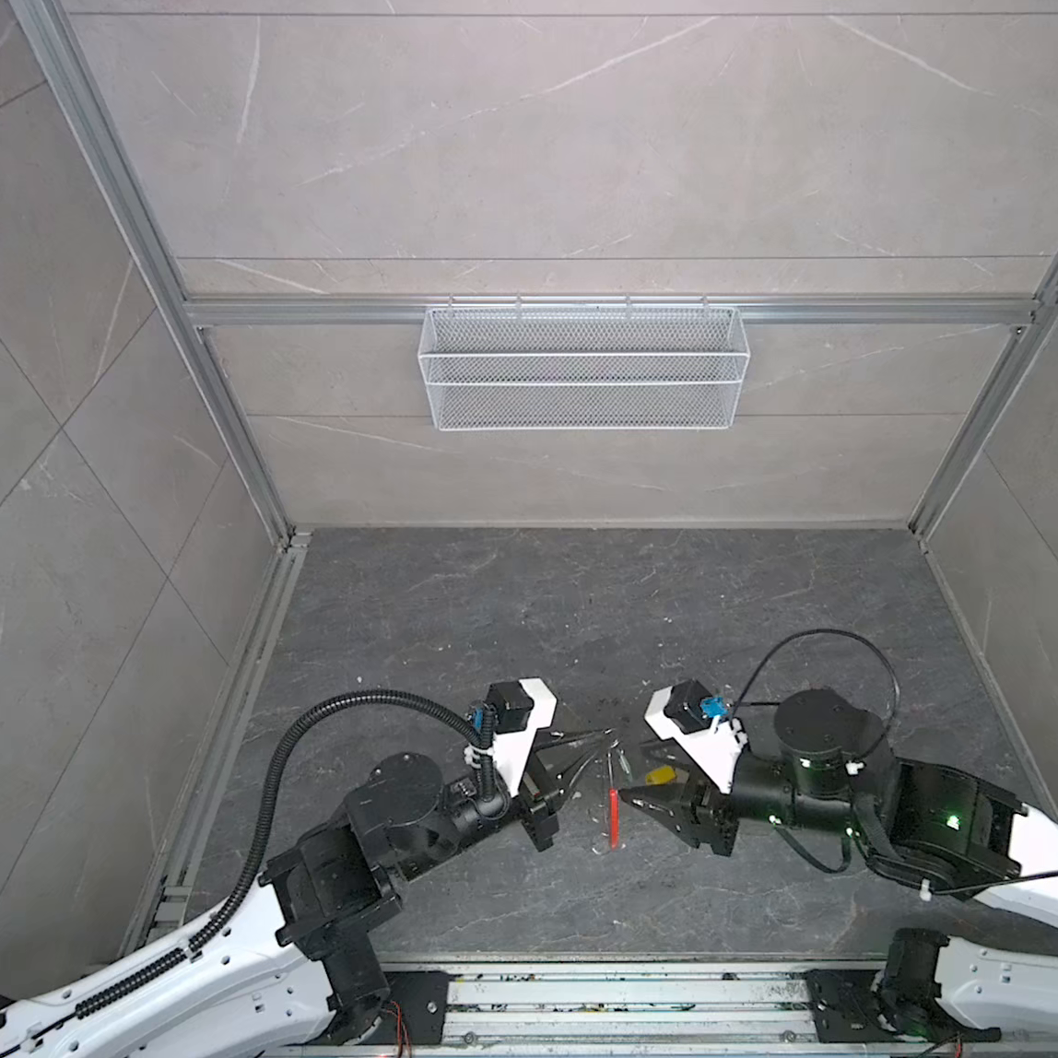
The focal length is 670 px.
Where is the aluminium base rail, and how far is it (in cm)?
(497, 1010), 76.2 cm
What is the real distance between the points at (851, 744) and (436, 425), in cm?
71.6
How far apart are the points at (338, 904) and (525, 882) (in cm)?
39.6
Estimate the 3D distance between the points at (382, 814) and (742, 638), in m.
0.74
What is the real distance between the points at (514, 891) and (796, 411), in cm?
82.5
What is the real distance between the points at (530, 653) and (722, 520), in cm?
46.3
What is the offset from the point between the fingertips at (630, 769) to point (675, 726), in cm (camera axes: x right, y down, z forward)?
2.8, -6.0, -9.4
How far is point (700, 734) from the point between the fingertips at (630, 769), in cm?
12.7
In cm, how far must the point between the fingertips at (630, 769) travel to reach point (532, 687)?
15.6
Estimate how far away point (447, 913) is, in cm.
81.9
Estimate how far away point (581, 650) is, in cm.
106.1
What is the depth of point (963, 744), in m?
0.96
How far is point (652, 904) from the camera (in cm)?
82.5
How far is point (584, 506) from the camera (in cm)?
122.9
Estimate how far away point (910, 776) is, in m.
0.51
